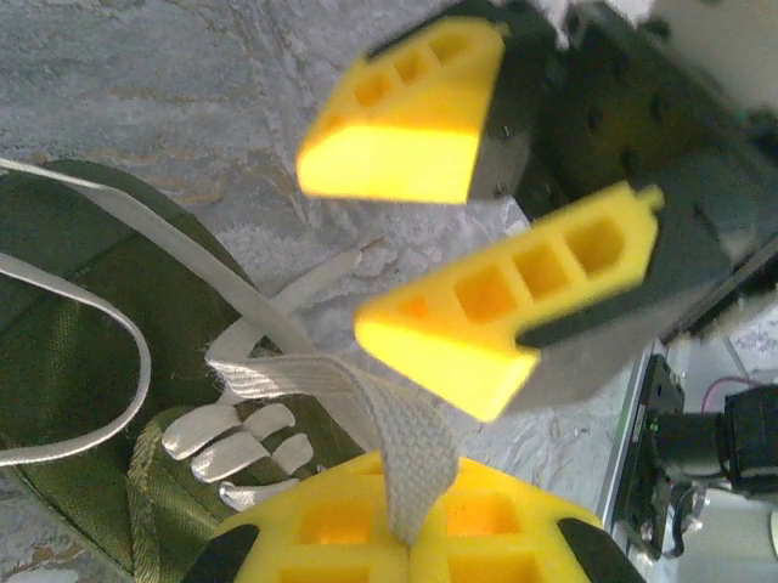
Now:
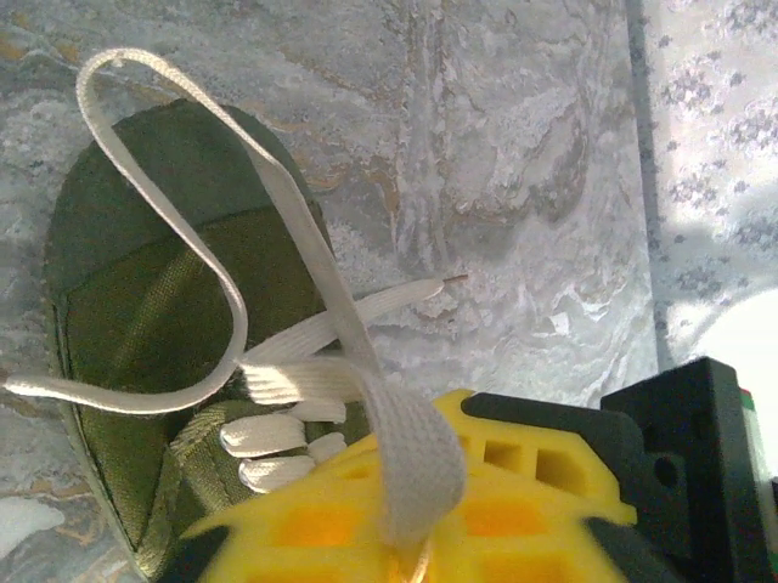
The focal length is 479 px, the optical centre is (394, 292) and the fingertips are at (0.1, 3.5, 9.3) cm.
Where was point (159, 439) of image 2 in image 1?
[113, 472]
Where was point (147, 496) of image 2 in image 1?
[123, 525]
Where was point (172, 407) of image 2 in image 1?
[101, 438]
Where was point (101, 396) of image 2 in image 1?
[33, 452]
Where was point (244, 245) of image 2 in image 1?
[124, 277]
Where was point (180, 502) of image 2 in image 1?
[159, 522]
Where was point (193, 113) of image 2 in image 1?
[25, 183]
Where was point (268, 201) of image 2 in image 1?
[130, 229]
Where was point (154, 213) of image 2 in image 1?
[18, 279]
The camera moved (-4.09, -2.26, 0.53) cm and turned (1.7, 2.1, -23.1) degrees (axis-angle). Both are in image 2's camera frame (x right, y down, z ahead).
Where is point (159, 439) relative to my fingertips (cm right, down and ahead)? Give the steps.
Same point in image 1: (113, 472)
Lens distortion: small
Without the rotation = (113, 472) rotated by (-1.7, -2.1, 23.1) degrees = (34, 360)
Shift in x = 34 − 159 = -125 px
Pixels from centre = 34 − 394 = -360 px
Depth = (focal length × move right − pixels from centre × move ahead) / shift = (479 × (-4.09) − (-360) × 0.53) / (-125) = (-1959.11 − (-190.8)) / (-125) = -1768.31 / (-125) = 14.1 cm
Right of the camera = (x − centre x) × depth / focal length = (159 − 394) × 14.1 / 479 = -6.9 cm
Down from the camera = (y − centre y) × depth / focal length = (439 − 292) × 14.1 / 479 = 4.3 cm
From the fingertips = (right, down, depth) − fingertips = (-6.9, 4.3, 14.1) − (0.1, 3.5, 9.3) = (-7.0, 0.8, 4.8) cm
Between the fingers? no
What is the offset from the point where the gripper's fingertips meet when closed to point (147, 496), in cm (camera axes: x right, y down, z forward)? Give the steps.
Same point in image 1: (123, 525)
Lens distortion: small
Without the rotation = (123, 525) rotated by (-1.7, -2.1, 23.1) degrees = (20, 414)
Shift in x = 20 − 147 = -127 px
Pixels from centre = 20 − 394 = -374 px
Depth = (focal length × move right − pixels from centre × move ahead) / shift = (479 × (-4.09) − (-374) × 0.53) / (-127) = (-1959.11 − (-198.22)) / (-127) = -1760.89 / (-127) = 13.9 cm
Right of the camera ≈ -7.3 cm
Down from the camera ≈ 6.0 cm
From the fingertips = (right, down, depth) − fingertips = (-7.3, 6.0, 13.9) − (0.1, 3.5, 9.3) = (-7.4, 2.5, 4.6) cm
Between the fingers? no
